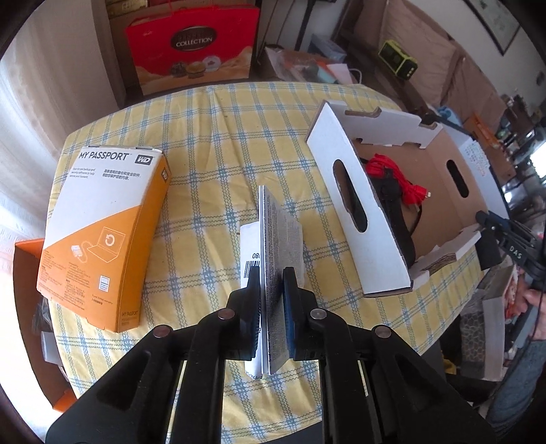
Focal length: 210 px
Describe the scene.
A black gripper reaches over a table covered with a checked cloth, with a light grey object at its jaws. A boxed product lies on the left and an open cardboard box holding red and black items is on the right. More boxes and clutter surround the table, and part of a hand shows at the right edge.

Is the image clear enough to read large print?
Yes, the large print on the box at the left is readable.

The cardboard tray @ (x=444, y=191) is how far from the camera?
25.6 centimeters.

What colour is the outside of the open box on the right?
The outside of the open box is white.

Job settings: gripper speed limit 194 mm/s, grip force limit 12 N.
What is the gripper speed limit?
The gripper speed limit is 194 mm/s.

